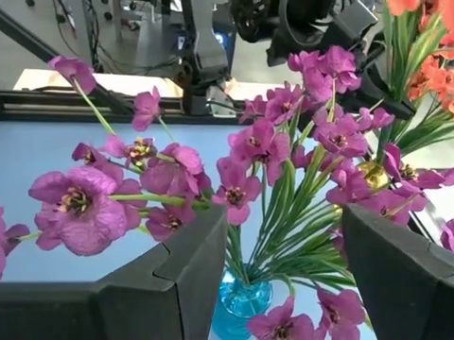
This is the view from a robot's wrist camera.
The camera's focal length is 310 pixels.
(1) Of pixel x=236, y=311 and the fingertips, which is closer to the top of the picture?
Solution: The fingertips are nearer the top of the picture than pixel x=236, y=311.
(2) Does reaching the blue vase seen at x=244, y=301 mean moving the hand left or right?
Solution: Left.
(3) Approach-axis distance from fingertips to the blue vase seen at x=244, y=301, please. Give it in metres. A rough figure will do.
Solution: The blue vase seen at x=244, y=301: 0.15 metres.
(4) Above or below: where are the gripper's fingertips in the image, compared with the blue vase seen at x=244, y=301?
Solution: In the image, the gripper's fingertips are above the blue vase seen at x=244, y=301.
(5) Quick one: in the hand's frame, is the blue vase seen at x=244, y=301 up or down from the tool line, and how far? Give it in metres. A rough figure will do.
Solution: It's 0.18 metres down in the gripper's frame.
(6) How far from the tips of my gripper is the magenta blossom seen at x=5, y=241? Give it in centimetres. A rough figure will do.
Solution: Approximately 13 centimetres.
